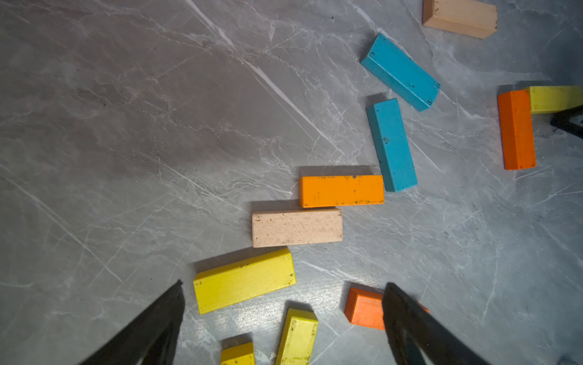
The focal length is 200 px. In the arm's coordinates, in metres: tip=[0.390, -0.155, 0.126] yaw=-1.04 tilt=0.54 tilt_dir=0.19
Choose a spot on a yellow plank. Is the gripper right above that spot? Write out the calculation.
Yellow plank: at (241, 352)
Spot straight below the gripper: (265, 243)
Gap right in the picture ≈ -0.021 m
Gap up in the picture ≈ -0.093 m
Picture right, in the arm's axes = (cos(yaw), sin(yaw)) = (cos(-1.04), sin(-1.04)) = (0.506, -0.862)
Picture up, in the arm's axes = (-sin(yaw), cos(yaw)) = (0.862, 0.506)
Move = gap right * picture right + gap up * picture up = -0.021 * (0.506, -0.862) + (-0.093) * (0.862, 0.506) = (-0.091, -0.029) m
Goal = tip + move = (0.390, -0.155) + (-0.091, -0.029) = (0.299, -0.184) m
Distance to move = sqrt((-0.091)^2 + (-0.029)^2) = 0.096 m
Lined up (within 0.02 m)? 0.096 >= 0.02, so no
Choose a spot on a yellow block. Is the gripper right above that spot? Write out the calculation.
Yellow block: at (237, 282)
Spot straight below the gripper: (265, 243)
Gap right in the picture ≈ -0.025 m
Gap up in the picture ≈ -0.031 m
Picture right, in the arm's axes = (cos(yaw), sin(yaw)) = (cos(-1.04), sin(-1.04)) = (0.506, -0.862)
Picture up, in the arm's axes = (-sin(yaw), cos(yaw)) = (0.862, 0.506)
Move = gap right * picture right + gap up * picture up = -0.025 * (0.506, -0.862) + (-0.031) * (0.862, 0.506) = (-0.039, 0.006) m
Goal = tip + move = (0.390, -0.155) + (-0.039, 0.006) = (0.351, -0.149) m
Distance to move = sqrt((-0.039)^2 + 0.006^2) = 0.039 m
Lined up (within 0.02 m)? 0.039 >= 0.02, so no
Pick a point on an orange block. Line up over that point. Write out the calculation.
Orange block: at (513, 102)
Spot straight below the gripper: (265, 243)
Gap right in the picture ≈ 0.297 m
Gap up in the picture ≈ 0.143 m
Picture right, in the arm's axes = (cos(yaw), sin(yaw)) = (cos(-1.04), sin(-1.04)) = (0.506, -0.862)
Picture up, in the arm's axes = (-sin(yaw), cos(yaw)) = (0.862, 0.506)
Move = gap right * picture right + gap up * picture up = 0.297 * (0.506, -0.862) + 0.143 * (0.862, 0.506) = (0.274, -0.184) m
Goal = tip + move = (0.390, -0.155) + (0.274, -0.184) = (0.664, -0.339) m
Distance to move = sqrt(0.274^2 + (-0.184)^2) = 0.330 m
Lined up already (within 0.02 m)? 0.330 >= 0.02, so no
